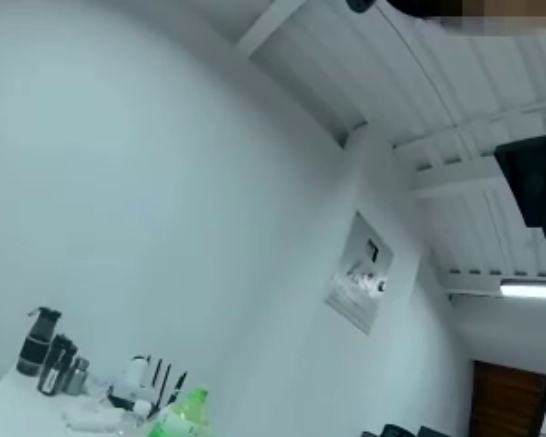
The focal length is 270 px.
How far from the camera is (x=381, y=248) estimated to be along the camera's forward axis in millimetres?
1761

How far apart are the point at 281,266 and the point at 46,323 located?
1.16 meters

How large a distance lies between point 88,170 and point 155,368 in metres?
0.91

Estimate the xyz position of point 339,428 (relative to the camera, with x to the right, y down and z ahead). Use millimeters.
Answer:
(461, 1192, 1321)

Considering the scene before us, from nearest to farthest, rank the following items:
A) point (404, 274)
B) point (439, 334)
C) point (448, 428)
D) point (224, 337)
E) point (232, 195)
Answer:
point (224, 337), point (232, 195), point (404, 274), point (439, 334), point (448, 428)

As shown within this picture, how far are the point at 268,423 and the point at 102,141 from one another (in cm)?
148.0

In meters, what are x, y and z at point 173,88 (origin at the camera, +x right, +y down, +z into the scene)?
(-0.455, -0.669, 1.342)

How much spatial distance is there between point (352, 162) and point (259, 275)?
98.6 centimetres

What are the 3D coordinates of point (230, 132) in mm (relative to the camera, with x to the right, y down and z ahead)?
(-210, -457, 1487)

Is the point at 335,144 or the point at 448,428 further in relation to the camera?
the point at 448,428

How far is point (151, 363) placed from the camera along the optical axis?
3.249 feet

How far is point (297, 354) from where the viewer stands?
1202mm

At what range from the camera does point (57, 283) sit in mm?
847

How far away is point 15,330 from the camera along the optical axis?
69.9cm

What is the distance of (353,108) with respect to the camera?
2.00 m

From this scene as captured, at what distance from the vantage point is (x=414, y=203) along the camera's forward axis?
2182 millimetres

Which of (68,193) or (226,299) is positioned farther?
(226,299)

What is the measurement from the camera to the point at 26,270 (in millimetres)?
786

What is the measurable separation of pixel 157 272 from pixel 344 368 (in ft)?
3.77

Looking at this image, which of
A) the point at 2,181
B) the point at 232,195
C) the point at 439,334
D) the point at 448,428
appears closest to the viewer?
the point at 2,181

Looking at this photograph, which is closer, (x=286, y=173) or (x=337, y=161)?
(x=286, y=173)

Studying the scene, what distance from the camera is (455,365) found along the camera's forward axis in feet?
10.60

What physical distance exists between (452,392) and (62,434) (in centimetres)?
453.9
